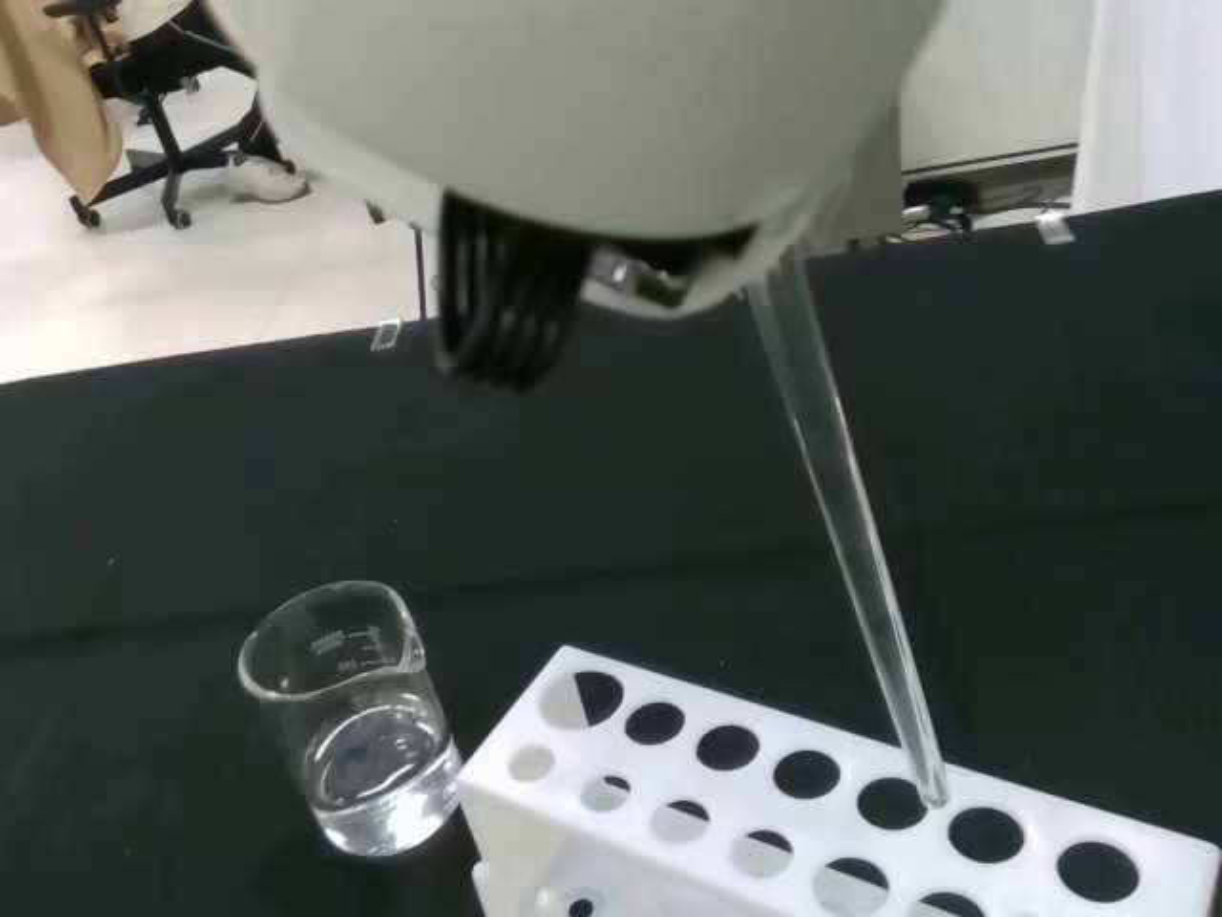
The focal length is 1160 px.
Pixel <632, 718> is 86 millimeters above the table.
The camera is 394 millimeters above the table.
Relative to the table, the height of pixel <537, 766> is 81 millimeters.
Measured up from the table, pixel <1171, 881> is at 92 millimeters.
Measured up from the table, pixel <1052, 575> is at 0 millimeters.
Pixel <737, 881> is 91 millimeters above the table.
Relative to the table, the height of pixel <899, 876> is 92 millimeters.
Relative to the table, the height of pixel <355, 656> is 60 millimeters.
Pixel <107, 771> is 0 millimeters above the table.
